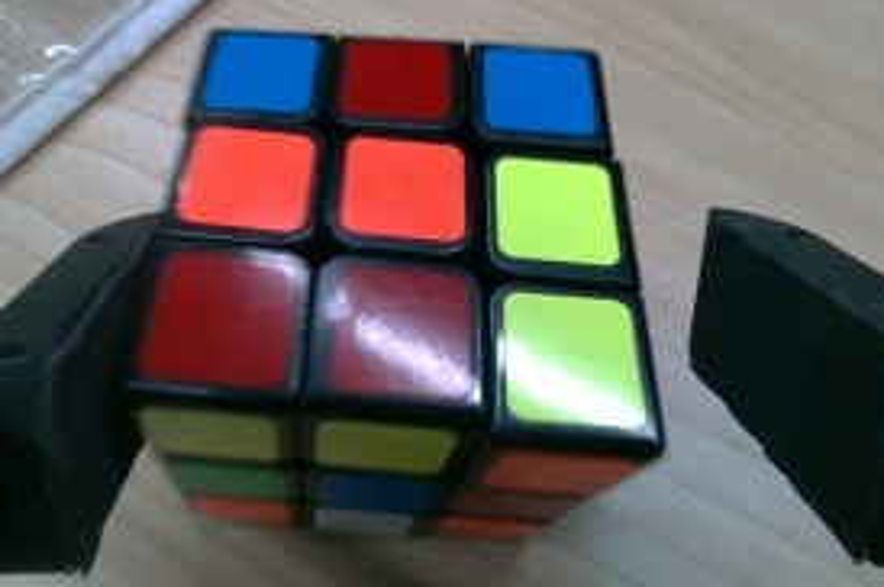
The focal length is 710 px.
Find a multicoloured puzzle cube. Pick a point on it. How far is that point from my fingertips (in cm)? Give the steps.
Where the fingertips would meet: at (428, 241), depth: about 11.2 cm
Multicoloured puzzle cube: at (395, 375), depth: about 6.5 cm
Ahead = object depth - fingertip depth = 6.5 - 11.2 = -4.7 cm
Right of the fingertips: about -0.7 cm
Down from the fingertips: about 1.0 cm
Straight-line distance = sqrt(ahead^2 + right^2 + down^2) = sqrt((-4.7)^2 + (-0.7)^2 + 1.0^2) = 4.9 cm
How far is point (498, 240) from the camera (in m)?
0.075
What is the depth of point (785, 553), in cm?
11.7
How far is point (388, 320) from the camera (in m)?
0.068
